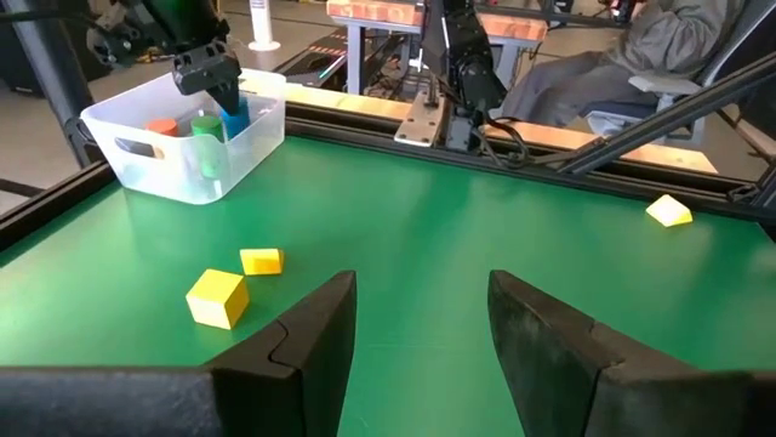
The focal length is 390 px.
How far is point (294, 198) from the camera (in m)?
0.425
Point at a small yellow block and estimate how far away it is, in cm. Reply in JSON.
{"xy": [667, 210], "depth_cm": 43.1}
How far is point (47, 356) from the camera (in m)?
0.265
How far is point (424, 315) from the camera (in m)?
0.314
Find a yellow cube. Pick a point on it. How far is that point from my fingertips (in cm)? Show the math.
Where the fingertips would meet: pixel (427, 290), depth ≈ 11.0 cm
Yellow cube: pixel (216, 298), depth ≈ 27.4 cm
Forward = object depth − fingertip depth = 27.4 − 11.0 = 16.4 cm
Right of the fingertips ≈ -13.2 cm
Down from the fingertips ≈ 3.4 cm
Straight-line distance = √(forward² + right² + down²) = √(16.4² + (-13.2)² + 3.4²) = 21.3 cm
